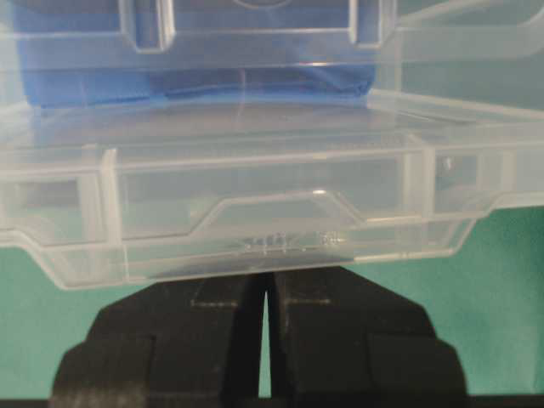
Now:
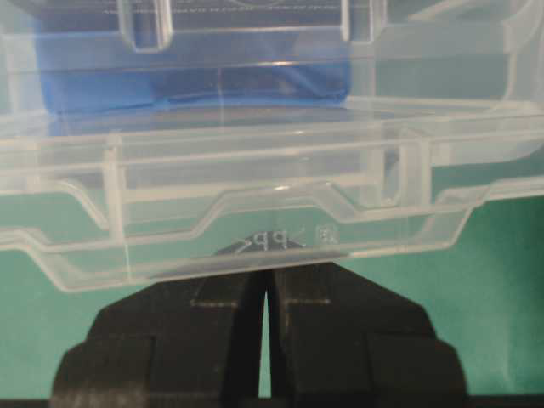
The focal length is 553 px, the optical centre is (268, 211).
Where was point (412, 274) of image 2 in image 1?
[435, 281]
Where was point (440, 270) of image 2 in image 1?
[465, 277]
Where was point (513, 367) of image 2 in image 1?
[540, 378]
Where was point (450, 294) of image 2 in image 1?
[475, 302]
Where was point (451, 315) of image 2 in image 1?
[476, 324]
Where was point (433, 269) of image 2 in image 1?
[457, 275]
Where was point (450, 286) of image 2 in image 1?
[476, 293]
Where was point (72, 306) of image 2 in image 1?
[66, 316]
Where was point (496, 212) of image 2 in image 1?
[529, 215]
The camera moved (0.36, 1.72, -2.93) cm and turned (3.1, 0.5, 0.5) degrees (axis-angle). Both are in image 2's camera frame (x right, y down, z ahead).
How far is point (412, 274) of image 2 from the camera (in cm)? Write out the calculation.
Same point in image 1: (435, 281)
Lens distortion: small
Corrected for the turn = (435, 281) rotated by (-3.1, -0.5, -0.5) degrees = (432, 310)
Parallax in y = 310 - 274 = 36 px
Pixels from centre = 310 - 211 = 99 px
Depth = (focal length × move down - pixels from centre × move ahead) / parallax = (553 × 1.72 - 99 × (-2.93)) / 36 = (951.16 - (-290.07)) / 36 = 1241.23 / 36 = 34.5 cm
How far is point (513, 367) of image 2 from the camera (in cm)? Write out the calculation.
Same point in image 1: (540, 378)
Lens distortion: small
Corrected for the turn = (540, 378) rotated by (-3.1, -0.5, -0.5) degrees = (540, 408)
Parallax in y = 408 - 367 = 41 px
Pixels from centre = 408 - 211 = 197 px
Depth = (focal length × move down - pixels from centre × move ahead) / parallax = (553 × 1.72 - 197 × (-2.93)) / 41 = (951.16 - (-577.21)) / 41 = 1528.37 / 41 = 37.3 cm
